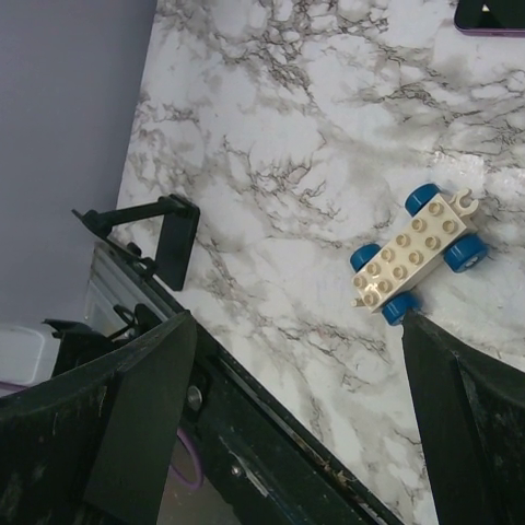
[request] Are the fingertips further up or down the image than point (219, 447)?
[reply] up
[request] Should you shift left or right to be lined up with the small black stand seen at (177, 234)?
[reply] left
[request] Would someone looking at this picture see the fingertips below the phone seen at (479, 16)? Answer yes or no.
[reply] yes
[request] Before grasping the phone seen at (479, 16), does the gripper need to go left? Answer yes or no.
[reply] no
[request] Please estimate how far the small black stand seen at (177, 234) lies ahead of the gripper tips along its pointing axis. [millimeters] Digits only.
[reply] 301
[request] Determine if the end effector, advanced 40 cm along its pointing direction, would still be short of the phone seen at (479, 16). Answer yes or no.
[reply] no
